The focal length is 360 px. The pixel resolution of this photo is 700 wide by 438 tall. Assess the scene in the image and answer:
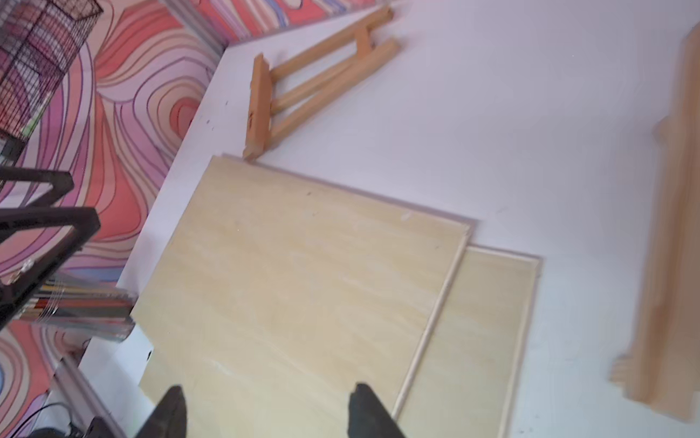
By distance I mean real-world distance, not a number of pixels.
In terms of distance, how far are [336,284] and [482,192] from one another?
17.8cm

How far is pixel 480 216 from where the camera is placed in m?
0.393

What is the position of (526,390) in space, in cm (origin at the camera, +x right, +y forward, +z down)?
(13.1, 32.6, 12.3)

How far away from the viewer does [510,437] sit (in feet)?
1.046

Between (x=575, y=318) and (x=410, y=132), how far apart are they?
0.794ft

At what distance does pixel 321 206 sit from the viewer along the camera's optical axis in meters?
0.483

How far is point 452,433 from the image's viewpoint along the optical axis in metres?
0.332

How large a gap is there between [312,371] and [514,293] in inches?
8.27

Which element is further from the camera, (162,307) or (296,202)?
(162,307)

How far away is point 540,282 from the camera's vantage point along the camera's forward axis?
350mm

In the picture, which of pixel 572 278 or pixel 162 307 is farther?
pixel 162 307

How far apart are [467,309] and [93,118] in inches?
28.34

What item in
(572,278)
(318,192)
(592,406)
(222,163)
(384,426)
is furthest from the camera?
(222,163)

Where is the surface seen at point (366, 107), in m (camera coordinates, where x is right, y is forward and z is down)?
(0.019, 0.519, -0.146)

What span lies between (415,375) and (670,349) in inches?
7.03

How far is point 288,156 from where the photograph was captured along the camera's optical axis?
0.563 m

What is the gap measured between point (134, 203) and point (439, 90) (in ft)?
2.135

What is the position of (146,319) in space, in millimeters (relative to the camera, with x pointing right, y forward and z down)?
(-347, 569, 162)

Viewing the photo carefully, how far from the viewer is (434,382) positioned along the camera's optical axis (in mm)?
351

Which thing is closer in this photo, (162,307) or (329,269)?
(329,269)

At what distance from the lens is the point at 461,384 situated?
0.343 m

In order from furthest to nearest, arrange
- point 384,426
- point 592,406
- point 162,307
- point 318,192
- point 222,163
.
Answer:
point 222,163
point 162,307
point 318,192
point 592,406
point 384,426

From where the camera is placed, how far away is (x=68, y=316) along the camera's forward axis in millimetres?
480
